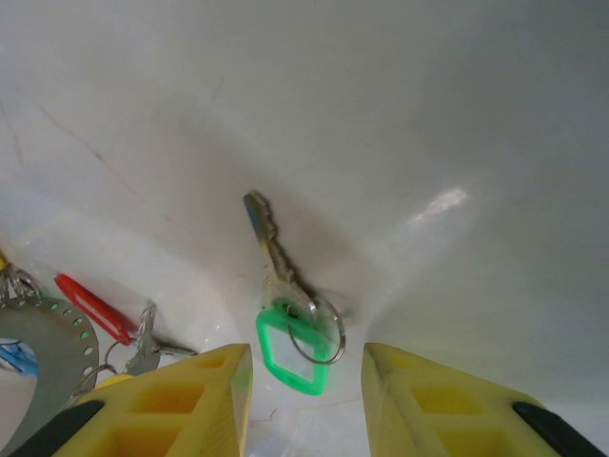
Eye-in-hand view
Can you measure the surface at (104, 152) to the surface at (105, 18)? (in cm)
3.7 centimetres

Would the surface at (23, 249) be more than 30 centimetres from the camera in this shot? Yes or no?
No

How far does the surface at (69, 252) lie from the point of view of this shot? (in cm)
15.3 centimetres

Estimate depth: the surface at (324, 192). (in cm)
7.0 centimetres

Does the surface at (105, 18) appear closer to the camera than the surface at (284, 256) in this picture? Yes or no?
Yes

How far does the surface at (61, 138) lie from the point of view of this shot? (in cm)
9.9 centimetres

